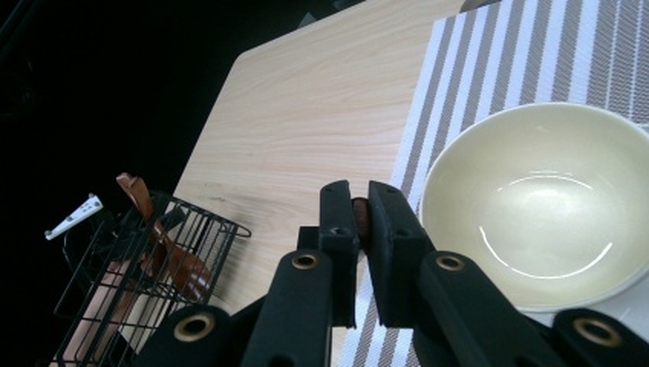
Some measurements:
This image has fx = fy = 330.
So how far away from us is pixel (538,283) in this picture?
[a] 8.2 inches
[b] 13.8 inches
a
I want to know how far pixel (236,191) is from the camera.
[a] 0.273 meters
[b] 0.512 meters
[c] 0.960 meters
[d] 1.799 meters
b
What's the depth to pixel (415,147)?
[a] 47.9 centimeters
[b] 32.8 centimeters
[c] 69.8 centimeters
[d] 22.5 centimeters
b
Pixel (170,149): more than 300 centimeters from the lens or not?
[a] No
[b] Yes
a
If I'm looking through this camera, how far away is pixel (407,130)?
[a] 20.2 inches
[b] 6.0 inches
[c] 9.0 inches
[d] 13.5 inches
d
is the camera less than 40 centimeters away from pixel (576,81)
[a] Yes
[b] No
a
